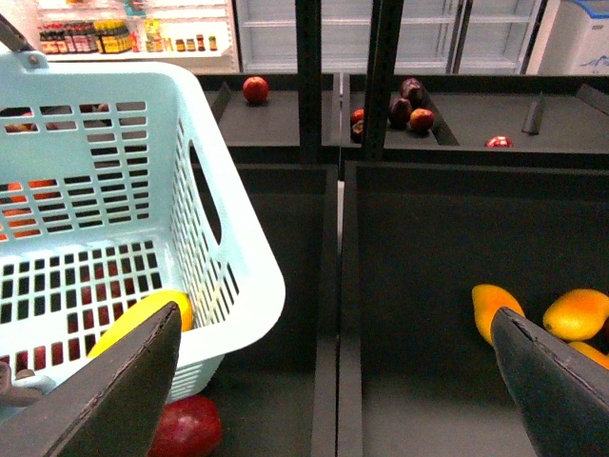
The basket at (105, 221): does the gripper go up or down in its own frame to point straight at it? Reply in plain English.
For pointing at the basket at (105, 221), the required vertical shift in the gripper's own frame is down.
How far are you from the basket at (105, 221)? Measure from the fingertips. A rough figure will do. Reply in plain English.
Right now, the basket is 16 in from the gripper tips.
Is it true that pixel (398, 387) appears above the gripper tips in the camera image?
No.
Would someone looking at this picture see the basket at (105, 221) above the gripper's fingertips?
Yes.
